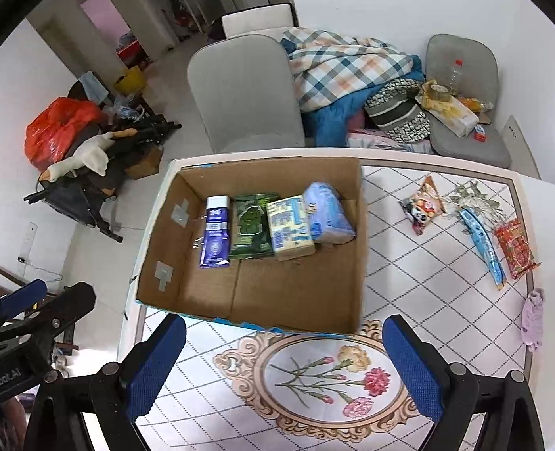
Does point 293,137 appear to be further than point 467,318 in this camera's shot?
Yes

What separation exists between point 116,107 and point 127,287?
1.512 meters

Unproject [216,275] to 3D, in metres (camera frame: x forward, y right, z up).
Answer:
(0.432, -0.112, -0.091)

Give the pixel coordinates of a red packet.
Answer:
(517, 248)

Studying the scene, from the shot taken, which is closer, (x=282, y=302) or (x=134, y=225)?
(x=282, y=302)

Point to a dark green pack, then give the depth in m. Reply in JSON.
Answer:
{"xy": [251, 226], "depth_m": 0.410}

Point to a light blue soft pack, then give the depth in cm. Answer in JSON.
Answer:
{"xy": [327, 212], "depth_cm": 36.4}

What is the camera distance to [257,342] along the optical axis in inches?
14.66

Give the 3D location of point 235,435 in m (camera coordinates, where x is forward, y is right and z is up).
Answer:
(0.303, -0.077, -0.362)

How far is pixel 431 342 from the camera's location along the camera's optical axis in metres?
0.301

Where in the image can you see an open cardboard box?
(356, 256)

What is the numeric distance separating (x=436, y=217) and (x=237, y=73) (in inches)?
30.04

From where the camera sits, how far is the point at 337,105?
0.834m

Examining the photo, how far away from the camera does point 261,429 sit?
0.302 metres

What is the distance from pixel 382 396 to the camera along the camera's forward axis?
0.285 meters

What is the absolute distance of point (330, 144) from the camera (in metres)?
0.964

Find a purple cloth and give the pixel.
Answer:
(533,321)

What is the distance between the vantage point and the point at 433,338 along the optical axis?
0.992 ft

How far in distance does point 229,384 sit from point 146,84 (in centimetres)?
384.0

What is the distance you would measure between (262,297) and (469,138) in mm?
1033

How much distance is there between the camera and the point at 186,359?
0.384 meters

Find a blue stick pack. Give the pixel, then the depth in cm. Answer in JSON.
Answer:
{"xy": [483, 248], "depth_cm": 32.1}

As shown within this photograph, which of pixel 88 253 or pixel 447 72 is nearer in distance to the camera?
pixel 447 72
